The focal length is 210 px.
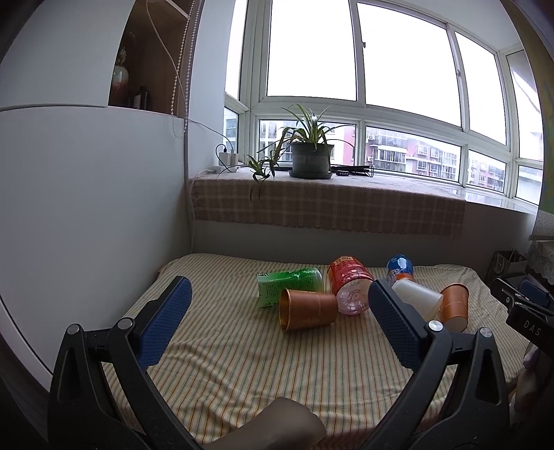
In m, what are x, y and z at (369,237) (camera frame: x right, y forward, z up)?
(0.270, 0.589, -0.054)

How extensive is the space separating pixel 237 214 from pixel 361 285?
414 millimetres

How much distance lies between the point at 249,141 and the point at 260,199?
2.566 feet

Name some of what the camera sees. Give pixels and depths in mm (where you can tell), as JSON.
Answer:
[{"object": "green bottle", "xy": [291, 284]}, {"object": "white wall", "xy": [87, 208]}, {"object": "red-labelled bottle", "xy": [348, 282], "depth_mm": 322}, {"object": "copper cup", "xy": [306, 309], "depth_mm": 292}]

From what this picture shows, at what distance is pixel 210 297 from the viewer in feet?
1.256

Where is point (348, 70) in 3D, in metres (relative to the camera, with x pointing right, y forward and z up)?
(0.452, 1.071, 0.960)

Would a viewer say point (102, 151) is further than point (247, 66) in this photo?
No

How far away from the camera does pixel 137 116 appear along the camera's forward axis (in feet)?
1.205

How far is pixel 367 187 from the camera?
1.832 feet

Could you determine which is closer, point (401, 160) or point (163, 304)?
point (163, 304)

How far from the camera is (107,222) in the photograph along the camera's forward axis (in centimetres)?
32.7

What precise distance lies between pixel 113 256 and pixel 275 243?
44.1cm

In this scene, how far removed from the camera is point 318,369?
0.235m

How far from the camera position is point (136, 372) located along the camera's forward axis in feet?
0.136

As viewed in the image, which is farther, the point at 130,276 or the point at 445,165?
the point at 445,165

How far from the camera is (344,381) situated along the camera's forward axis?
0.688ft

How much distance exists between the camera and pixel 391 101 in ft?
3.641

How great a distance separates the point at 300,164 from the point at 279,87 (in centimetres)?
83.0
